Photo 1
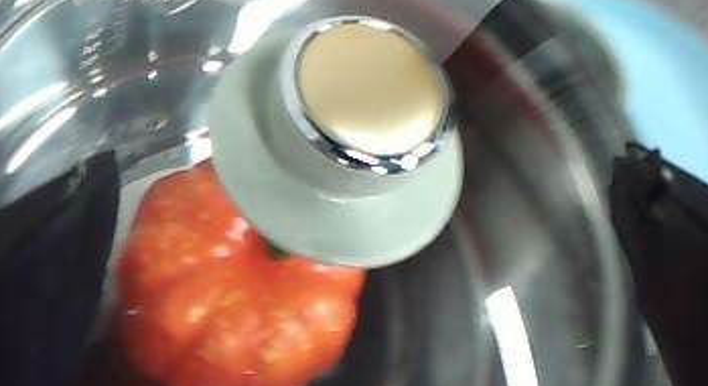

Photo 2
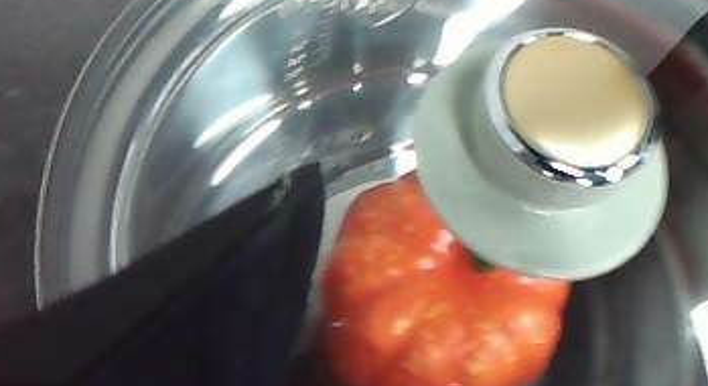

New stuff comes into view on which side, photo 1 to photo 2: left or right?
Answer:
left
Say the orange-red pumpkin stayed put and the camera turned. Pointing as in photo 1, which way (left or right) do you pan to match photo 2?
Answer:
left
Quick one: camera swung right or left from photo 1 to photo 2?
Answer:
left
